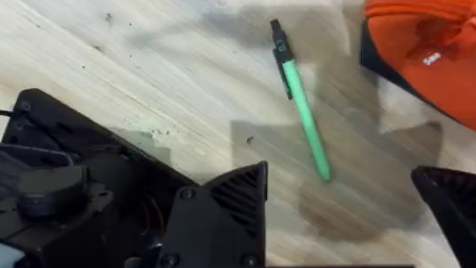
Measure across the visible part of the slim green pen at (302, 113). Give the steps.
Actual span ≈ 14.8 cm
Edges: (272, 20), (325, 181)
Span in pixels = √((325 − 272)² + (181 − 20)²) = 169 px
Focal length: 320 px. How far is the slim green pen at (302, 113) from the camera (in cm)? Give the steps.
Depth = focal length × actual span ÷ span in pixels = 320 × 14.8 ÷ 169 = 28.0 cm
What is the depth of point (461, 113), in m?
0.24
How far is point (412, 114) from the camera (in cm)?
28.4
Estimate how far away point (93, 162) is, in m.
0.26
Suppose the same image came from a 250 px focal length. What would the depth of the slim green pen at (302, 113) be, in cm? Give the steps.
Depth = focal length × actual span ÷ span in pixels = 250 × 14.8 ÷ 169 = 21.9 cm
